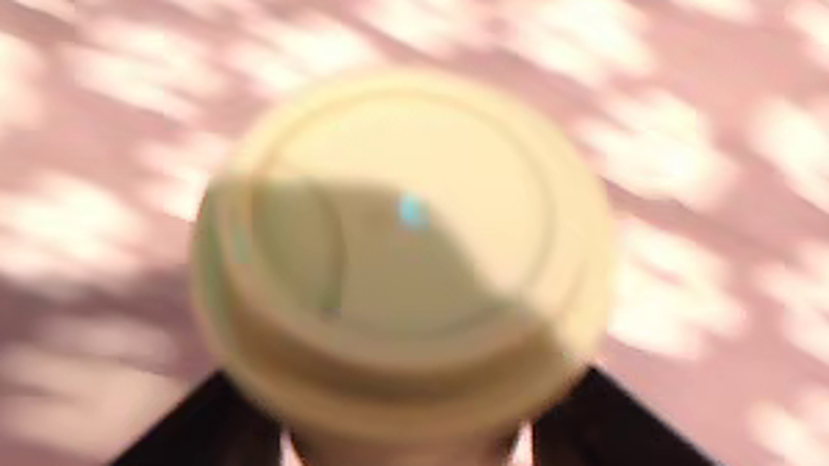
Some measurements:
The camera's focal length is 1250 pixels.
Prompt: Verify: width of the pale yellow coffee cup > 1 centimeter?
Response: yep

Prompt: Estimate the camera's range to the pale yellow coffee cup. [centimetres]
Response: approximately 10.0 centimeters

